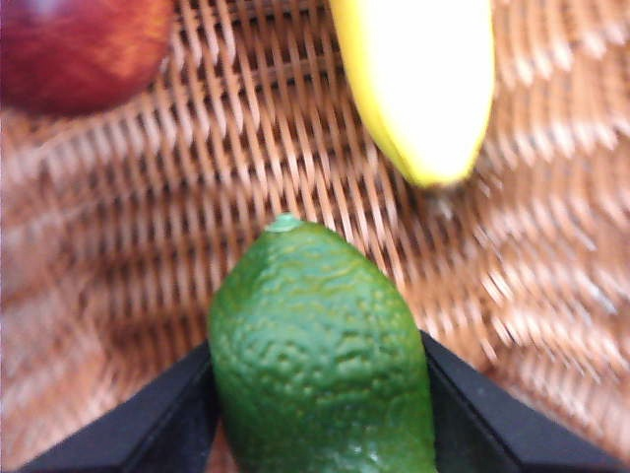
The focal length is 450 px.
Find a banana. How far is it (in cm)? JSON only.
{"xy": [418, 85], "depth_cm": 11.8}
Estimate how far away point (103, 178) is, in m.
0.154
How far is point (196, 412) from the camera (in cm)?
9.7
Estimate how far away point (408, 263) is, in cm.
16.2
